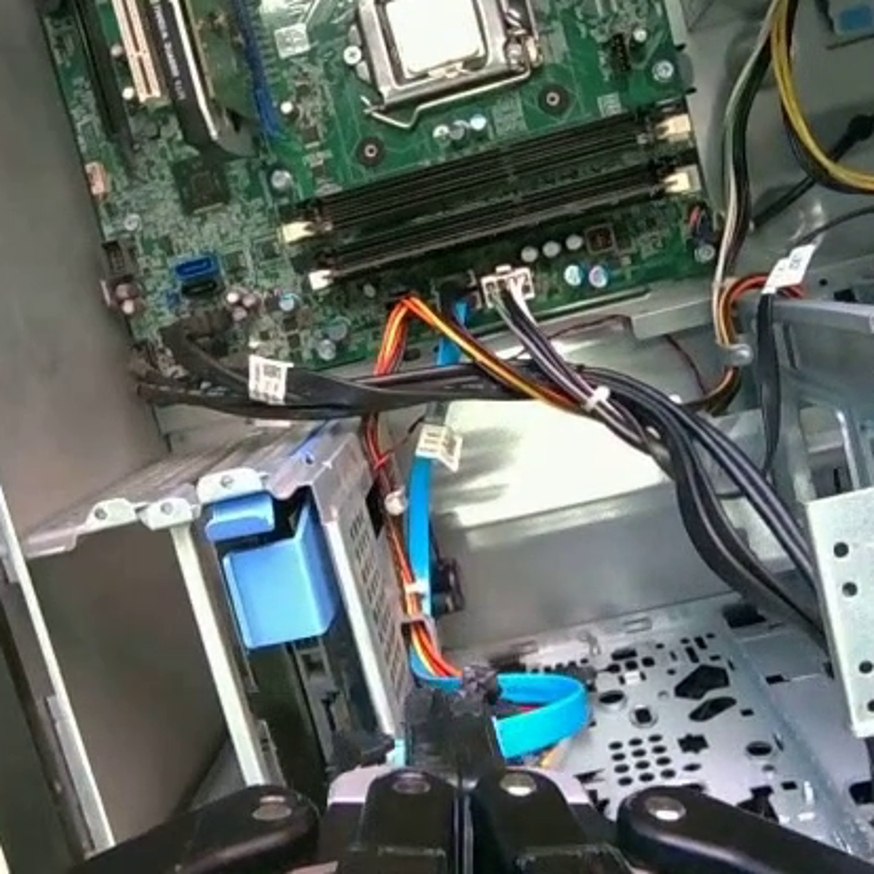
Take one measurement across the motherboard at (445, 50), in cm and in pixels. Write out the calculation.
Real size ≈ 24.3 cm
Edges: (77, 136), (662, 1)
Size in the image = √((662 − 77)² + (136 − 1)²) = 600 px
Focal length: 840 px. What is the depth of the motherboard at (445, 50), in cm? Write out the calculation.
Depth = focal length × real size / size in the image = 840 × 24.3 / 600 = 34.0 cm
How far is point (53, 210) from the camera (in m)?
0.324
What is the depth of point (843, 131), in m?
0.326
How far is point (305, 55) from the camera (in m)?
0.336
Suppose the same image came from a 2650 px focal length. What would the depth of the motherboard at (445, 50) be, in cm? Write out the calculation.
Depth = focal length × real size / size in the image = 2650 × 24.3 / 600 = 107.3 cm
